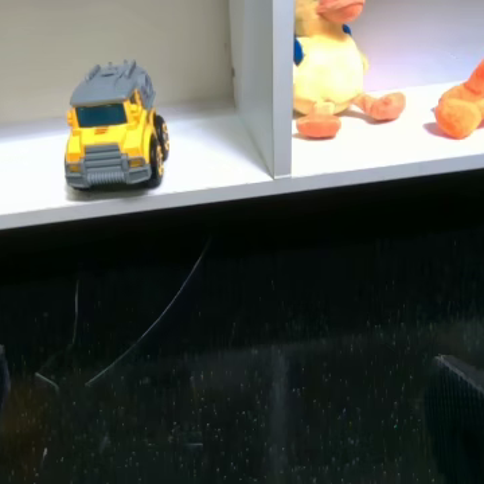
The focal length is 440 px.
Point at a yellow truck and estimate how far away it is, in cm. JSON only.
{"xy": [116, 153], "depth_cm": 27.7}
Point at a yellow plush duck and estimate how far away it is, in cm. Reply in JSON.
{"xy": [331, 65], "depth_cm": 34.0}
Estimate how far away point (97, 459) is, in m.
0.238
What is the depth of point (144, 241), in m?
0.417
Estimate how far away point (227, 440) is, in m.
0.240
